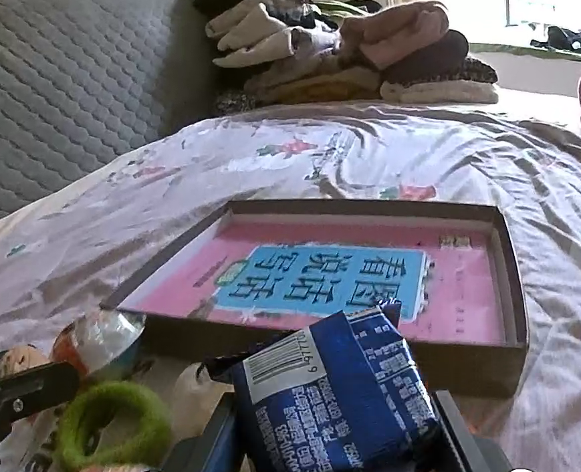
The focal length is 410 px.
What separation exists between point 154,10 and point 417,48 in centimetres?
86.6

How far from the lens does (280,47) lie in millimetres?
1275

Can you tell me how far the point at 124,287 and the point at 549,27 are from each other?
127.95 inches

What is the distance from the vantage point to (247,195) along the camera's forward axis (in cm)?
55.1

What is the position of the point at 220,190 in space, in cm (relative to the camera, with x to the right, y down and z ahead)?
(-10.2, -6.7, 58.9)

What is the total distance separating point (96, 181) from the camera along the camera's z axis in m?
0.77

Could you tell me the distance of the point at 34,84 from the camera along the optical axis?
78.4cm

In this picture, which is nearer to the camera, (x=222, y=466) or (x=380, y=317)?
(x=222, y=466)

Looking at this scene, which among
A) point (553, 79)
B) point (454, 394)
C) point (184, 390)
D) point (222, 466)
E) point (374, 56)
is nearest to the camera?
point (222, 466)

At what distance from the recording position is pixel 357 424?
8.7cm

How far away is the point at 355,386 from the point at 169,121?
1280 millimetres

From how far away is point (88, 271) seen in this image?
0.41 m

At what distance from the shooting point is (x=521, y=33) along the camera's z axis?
2458mm

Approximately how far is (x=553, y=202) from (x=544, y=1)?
3.34 metres

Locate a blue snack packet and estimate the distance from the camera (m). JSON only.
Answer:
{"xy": [339, 416], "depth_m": 0.089}

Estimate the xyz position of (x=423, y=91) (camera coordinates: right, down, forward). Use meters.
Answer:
(0.395, -0.457, 1.170)

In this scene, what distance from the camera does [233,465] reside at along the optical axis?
0.09 m

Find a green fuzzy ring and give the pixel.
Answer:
[112, 423]

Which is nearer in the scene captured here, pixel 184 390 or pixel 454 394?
pixel 184 390
